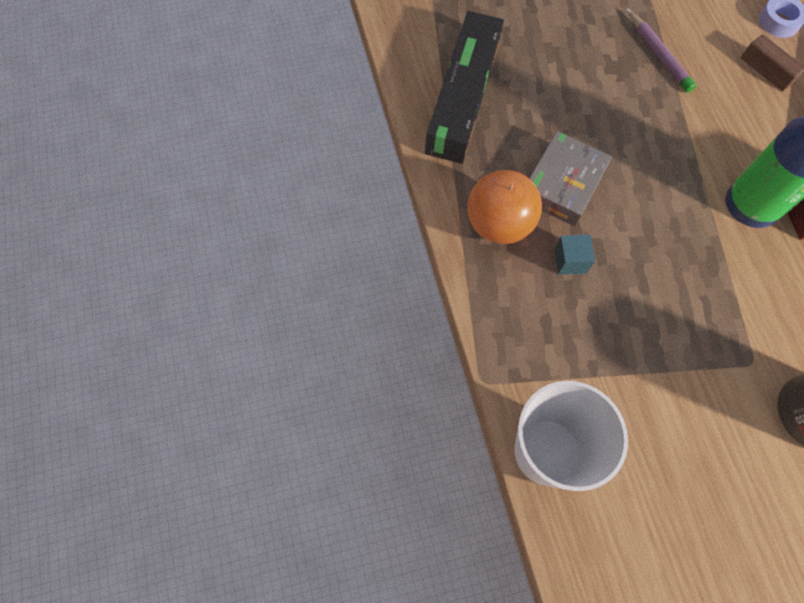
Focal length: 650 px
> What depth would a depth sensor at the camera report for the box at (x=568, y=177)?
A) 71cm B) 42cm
A
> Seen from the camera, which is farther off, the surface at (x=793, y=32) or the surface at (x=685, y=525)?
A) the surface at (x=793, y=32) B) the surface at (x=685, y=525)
A
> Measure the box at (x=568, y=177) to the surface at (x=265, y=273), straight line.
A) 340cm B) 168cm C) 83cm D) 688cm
C
